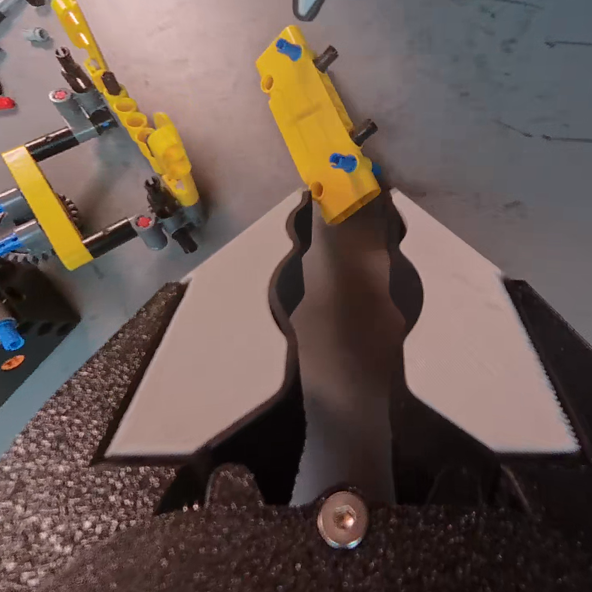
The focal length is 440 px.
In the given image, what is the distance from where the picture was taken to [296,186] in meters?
0.160

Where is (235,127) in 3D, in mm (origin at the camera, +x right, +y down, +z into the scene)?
(-22, -68, 170)

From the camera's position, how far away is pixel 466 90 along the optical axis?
0.144 m

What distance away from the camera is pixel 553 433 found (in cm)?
6.4

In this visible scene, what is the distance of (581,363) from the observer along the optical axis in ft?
0.239

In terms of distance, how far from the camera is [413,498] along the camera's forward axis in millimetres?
137

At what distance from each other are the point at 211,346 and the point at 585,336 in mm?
112

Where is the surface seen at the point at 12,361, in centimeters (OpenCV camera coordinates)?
(-9.3, 1.9, 16.8)

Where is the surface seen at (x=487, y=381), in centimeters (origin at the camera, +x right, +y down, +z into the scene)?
(3.3, 1.4, 7.2)

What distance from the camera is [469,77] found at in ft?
0.472

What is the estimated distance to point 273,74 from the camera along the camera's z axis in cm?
15.3

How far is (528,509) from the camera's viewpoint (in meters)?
0.058

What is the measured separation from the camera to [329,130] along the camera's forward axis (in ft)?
0.471

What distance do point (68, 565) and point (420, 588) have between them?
4.0 centimetres
